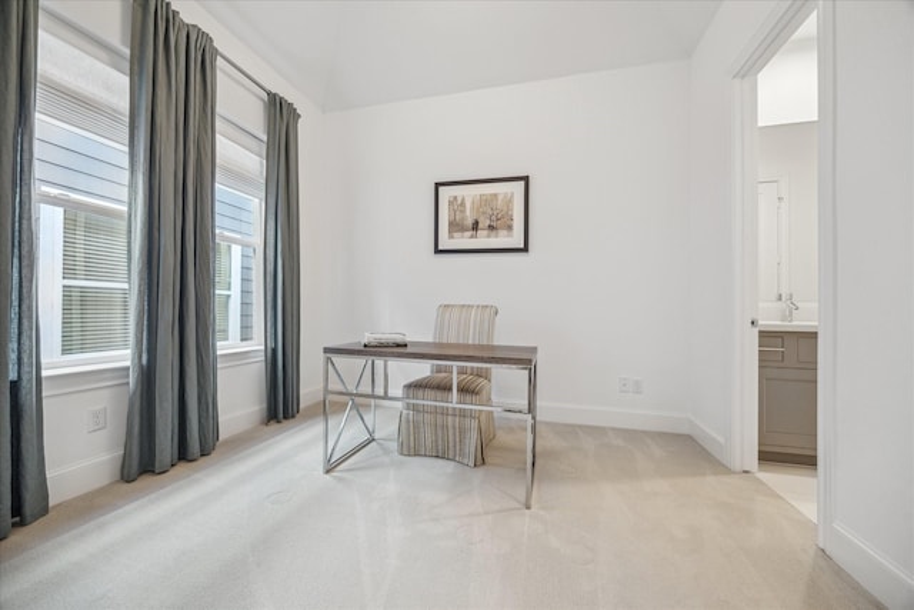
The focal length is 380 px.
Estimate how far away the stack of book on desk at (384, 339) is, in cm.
217.0
